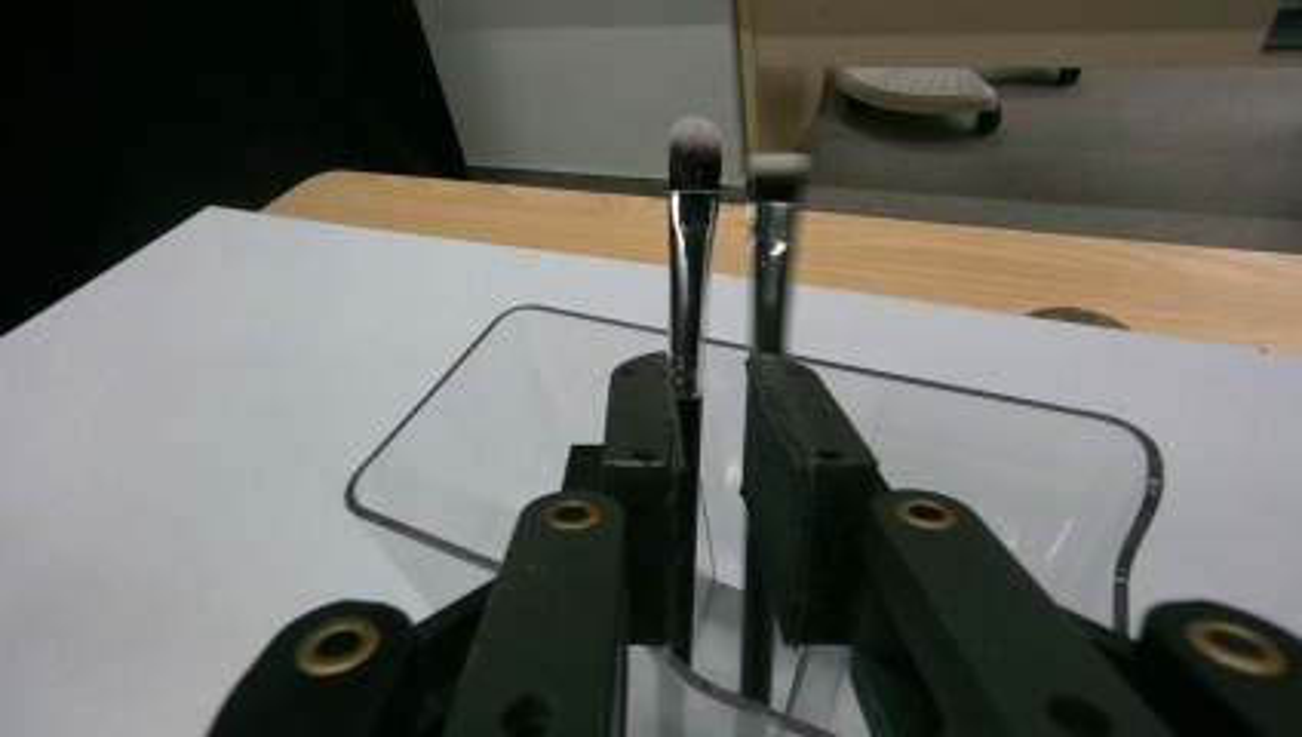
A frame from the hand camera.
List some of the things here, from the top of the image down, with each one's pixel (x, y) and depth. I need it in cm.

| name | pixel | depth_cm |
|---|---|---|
| white chair base | [938, 90] | 155.9 |
| clear plastic container | [1073, 492] | 11.7 |

